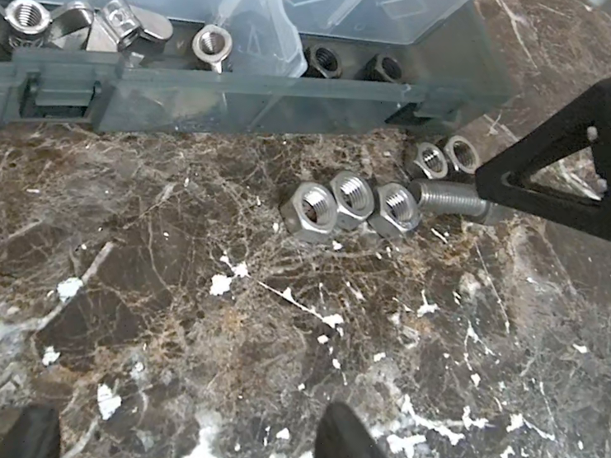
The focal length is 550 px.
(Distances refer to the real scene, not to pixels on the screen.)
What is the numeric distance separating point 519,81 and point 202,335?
31.2 centimetres

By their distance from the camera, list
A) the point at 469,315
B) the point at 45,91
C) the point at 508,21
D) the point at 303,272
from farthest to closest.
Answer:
the point at 508,21 > the point at 469,315 > the point at 303,272 > the point at 45,91

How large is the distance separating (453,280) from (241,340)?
132 mm

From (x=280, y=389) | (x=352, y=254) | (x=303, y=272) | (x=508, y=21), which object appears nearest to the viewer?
(x=280, y=389)

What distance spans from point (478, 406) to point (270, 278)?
116 mm

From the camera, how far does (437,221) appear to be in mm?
329

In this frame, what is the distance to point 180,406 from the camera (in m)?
0.214

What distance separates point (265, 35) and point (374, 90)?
2.21 inches

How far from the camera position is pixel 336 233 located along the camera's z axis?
28.6 cm

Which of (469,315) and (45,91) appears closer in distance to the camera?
(45,91)

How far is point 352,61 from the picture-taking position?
336 mm

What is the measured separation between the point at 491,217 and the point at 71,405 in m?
0.251

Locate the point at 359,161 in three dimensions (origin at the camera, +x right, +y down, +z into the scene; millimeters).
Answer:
(27, -35, 312)

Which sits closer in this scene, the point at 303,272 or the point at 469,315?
the point at 303,272

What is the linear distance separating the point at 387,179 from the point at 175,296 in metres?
0.144

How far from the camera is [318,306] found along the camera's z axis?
265 mm

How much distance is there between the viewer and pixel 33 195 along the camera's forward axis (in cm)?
20.3

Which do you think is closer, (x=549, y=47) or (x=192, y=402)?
(x=192, y=402)

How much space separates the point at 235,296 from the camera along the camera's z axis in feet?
0.794

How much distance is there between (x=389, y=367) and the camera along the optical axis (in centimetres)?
27.7

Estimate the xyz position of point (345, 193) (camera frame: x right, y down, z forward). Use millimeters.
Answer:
(18, -18, 293)

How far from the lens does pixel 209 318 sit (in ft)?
0.760

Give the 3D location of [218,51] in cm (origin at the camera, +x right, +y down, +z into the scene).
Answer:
(-4.1, -7.9, 25.5)
